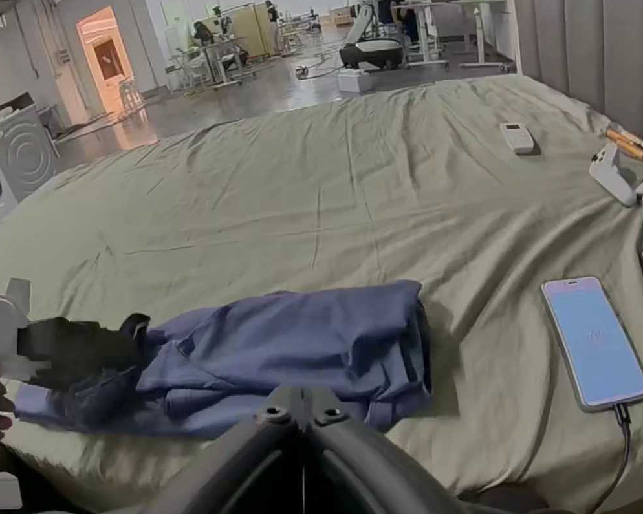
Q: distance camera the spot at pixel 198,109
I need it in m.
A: 4.424
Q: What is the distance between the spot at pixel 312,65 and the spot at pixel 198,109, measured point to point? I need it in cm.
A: 187.3
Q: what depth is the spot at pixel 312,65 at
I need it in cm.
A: 504.4
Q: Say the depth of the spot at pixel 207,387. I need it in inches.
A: 12.5
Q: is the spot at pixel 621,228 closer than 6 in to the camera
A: no
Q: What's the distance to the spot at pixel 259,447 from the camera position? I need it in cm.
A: 8.0
